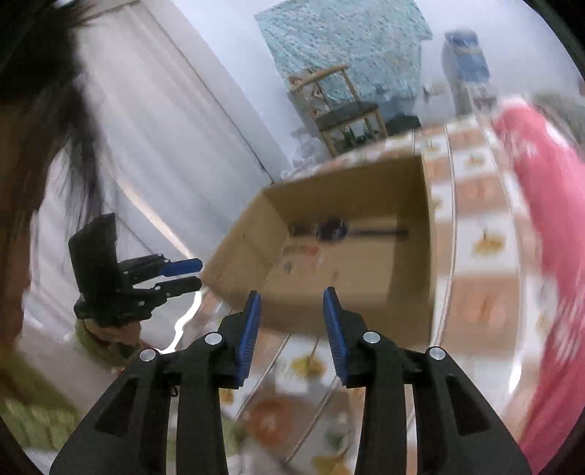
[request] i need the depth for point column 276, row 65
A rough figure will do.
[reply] 1.54 m
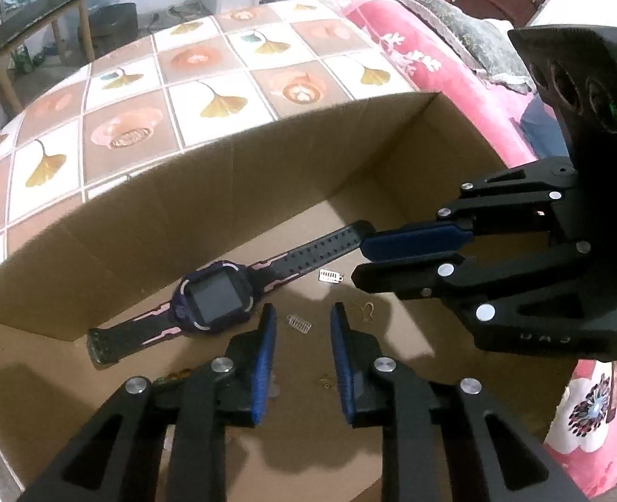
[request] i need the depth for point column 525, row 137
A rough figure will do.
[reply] 0.38 m
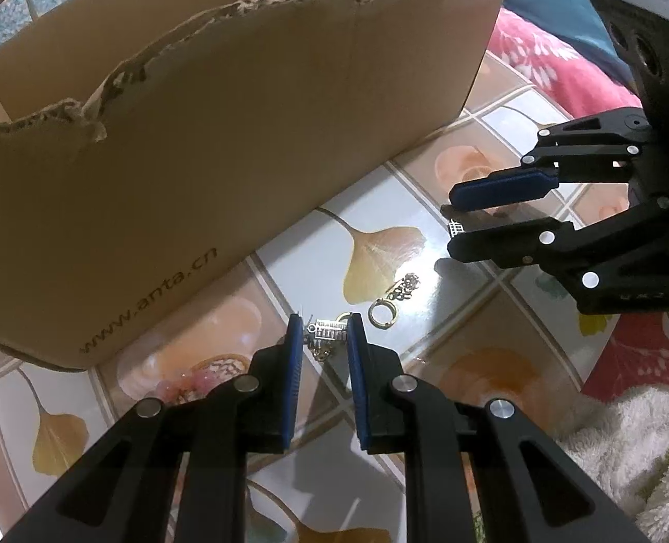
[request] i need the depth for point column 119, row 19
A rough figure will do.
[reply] 0.14 m
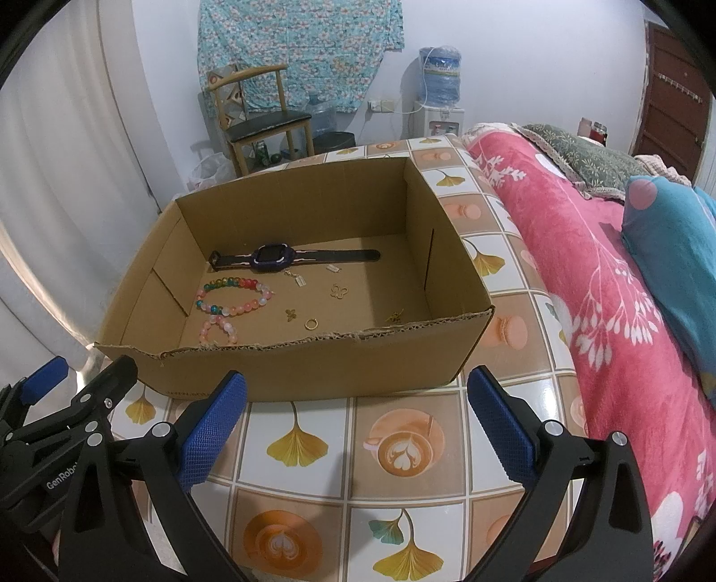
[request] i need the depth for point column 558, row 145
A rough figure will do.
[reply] 0.41 m
